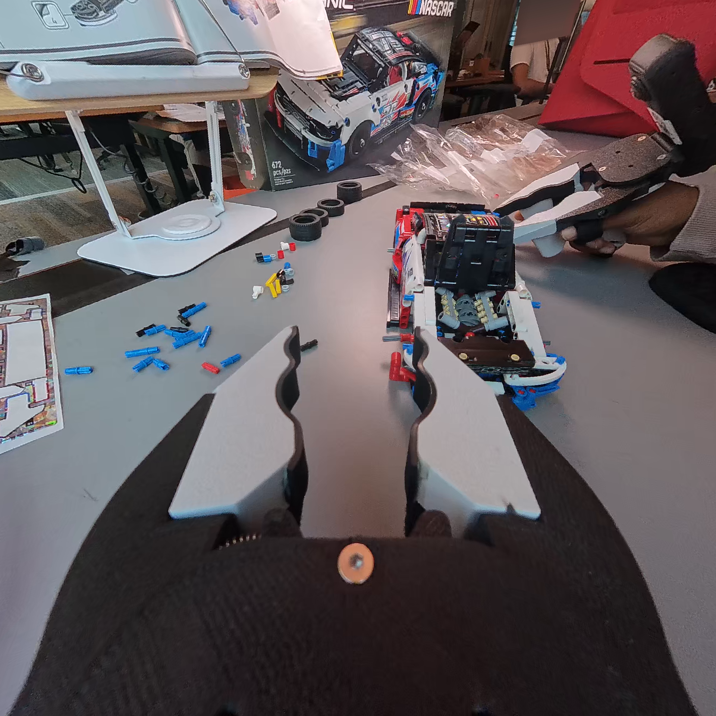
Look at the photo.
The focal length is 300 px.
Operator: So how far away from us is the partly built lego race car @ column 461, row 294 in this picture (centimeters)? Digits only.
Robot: 24.7
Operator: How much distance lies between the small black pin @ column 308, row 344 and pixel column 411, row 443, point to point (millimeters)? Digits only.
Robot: 186
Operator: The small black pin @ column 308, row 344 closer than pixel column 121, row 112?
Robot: yes
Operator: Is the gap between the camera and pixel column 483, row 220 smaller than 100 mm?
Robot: no
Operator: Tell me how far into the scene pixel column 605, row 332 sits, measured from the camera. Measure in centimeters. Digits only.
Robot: 27.5
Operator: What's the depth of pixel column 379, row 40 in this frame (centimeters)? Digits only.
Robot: 49.5
